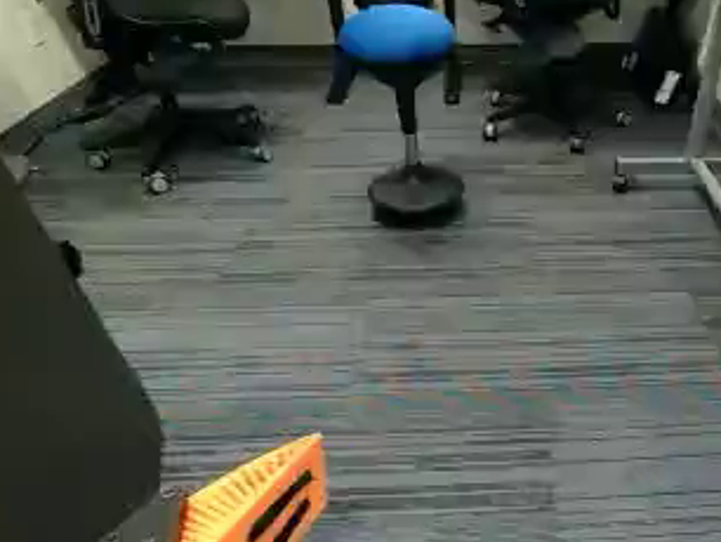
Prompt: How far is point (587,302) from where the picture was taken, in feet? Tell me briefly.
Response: About 4.8 feet from the camera.

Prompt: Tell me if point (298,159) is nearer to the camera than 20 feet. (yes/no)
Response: yes

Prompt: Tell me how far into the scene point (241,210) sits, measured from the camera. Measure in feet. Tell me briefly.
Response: It's about 7.0 feet away.

